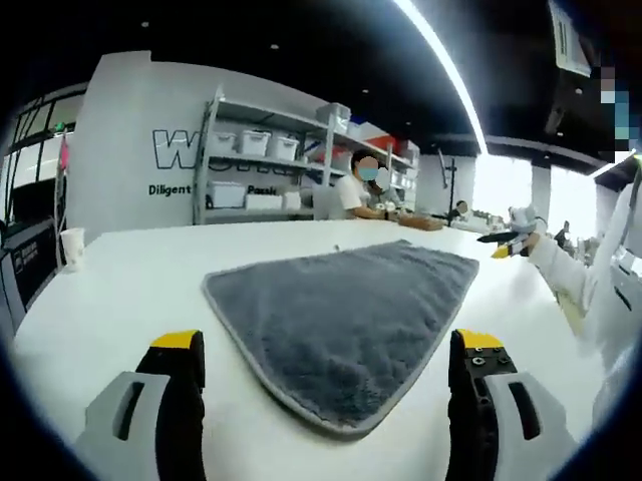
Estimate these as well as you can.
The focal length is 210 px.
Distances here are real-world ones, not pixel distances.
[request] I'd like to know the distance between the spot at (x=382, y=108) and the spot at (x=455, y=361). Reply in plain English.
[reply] Straight line: 4325 millimetres.
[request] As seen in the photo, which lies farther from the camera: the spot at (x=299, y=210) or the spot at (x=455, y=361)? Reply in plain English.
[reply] The spot at (x=299, y=210) is further away.
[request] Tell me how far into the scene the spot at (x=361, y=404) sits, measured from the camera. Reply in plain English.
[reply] The camera is 121 millimetres from the spot at (x=361, y=404).
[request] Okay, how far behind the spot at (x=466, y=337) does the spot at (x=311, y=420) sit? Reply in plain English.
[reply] Depth difference is 28 millimetres.
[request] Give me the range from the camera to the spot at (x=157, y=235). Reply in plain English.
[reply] Somewhere near 560 millimetres.
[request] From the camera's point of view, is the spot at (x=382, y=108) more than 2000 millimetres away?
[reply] yep
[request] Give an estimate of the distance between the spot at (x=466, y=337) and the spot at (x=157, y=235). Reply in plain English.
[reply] Looks like 801 millimetres.
